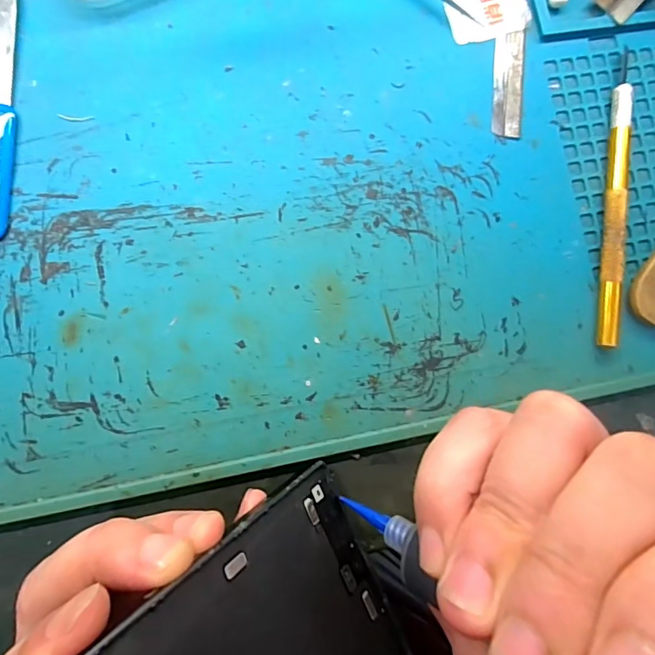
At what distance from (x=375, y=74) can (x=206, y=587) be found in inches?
7.84

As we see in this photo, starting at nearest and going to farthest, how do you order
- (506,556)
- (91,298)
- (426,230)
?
(506,556)
(91,298)
(426,230)

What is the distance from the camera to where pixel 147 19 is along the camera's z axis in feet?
0.582

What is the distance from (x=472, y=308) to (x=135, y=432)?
0.481ft

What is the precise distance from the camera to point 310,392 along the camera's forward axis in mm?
190

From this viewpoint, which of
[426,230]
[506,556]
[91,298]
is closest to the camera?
[506,556]

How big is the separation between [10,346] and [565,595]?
18.8 cm

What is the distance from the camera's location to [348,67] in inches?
7.52

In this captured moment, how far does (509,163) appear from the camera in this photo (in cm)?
20.3

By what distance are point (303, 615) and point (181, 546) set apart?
0.163 feet

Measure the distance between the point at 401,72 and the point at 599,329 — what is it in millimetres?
140

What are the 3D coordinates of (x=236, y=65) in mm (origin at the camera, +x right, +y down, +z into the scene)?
(-39, -113, 184)

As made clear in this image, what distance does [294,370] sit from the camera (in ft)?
0.619

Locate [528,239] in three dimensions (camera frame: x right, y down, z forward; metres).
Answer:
(0.087, -0.040, 0.204)

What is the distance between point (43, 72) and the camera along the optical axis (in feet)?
0.561

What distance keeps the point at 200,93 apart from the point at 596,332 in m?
0.197

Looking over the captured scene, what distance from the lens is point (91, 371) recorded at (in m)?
0.177

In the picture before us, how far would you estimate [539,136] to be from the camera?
20.5 cm

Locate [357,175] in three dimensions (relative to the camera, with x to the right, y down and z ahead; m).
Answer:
(0.013, -0.066, 0.193)

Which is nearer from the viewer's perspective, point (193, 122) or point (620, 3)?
point (193, 122)

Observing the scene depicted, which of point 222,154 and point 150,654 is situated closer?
point 150,654

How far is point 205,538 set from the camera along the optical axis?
0.447 ft

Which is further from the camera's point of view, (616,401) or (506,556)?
(616,401)
